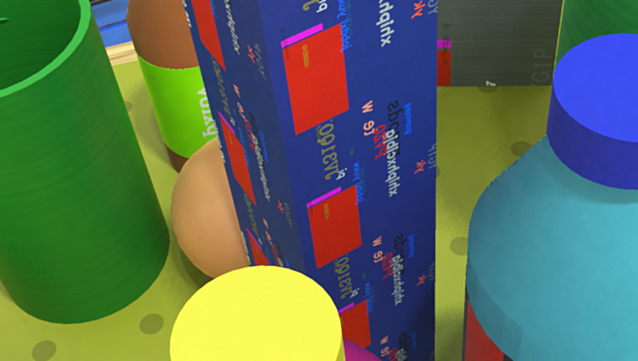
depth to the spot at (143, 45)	332 mm.
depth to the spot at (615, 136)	165 mm.
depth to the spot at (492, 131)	388 mm.
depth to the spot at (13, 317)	347 mm.
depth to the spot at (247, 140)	228 mm.
